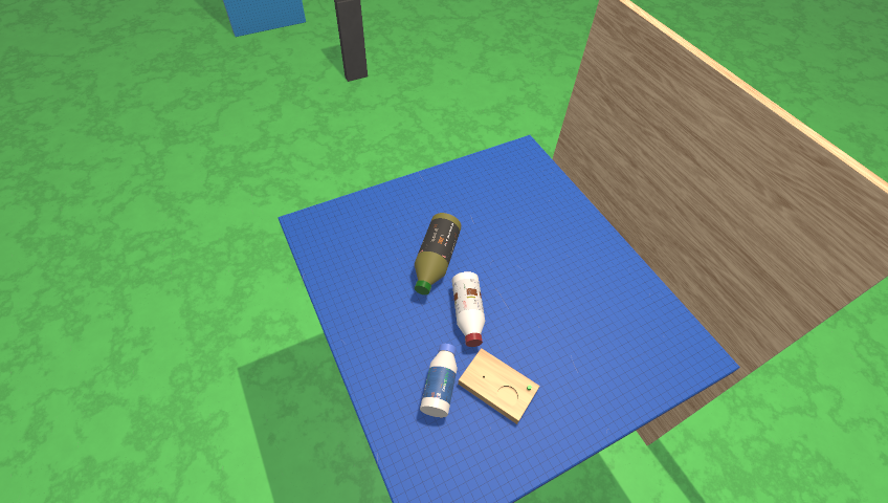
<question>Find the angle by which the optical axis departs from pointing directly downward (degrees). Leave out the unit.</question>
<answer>36</answer>
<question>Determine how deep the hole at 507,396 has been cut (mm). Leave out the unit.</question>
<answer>4</answer>
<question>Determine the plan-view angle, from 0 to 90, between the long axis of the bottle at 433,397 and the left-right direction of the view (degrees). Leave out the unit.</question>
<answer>78</answer>
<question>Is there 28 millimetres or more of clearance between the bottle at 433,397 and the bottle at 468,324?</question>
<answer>No.</answer>
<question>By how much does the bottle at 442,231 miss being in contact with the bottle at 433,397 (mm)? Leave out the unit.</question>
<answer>106</answer>
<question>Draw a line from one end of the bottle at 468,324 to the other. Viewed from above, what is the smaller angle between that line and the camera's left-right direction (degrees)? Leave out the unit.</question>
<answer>85</answer>
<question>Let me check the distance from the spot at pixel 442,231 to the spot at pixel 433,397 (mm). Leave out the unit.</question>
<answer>328</answer>
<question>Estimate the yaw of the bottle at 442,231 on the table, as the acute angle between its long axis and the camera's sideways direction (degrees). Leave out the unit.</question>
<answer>74</answer>
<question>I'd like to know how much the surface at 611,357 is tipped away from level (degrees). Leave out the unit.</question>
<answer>0</answer>
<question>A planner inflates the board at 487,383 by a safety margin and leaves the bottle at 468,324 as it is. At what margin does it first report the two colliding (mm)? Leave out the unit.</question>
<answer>7</answer>
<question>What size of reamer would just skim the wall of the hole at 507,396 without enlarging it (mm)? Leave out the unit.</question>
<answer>36</answer>
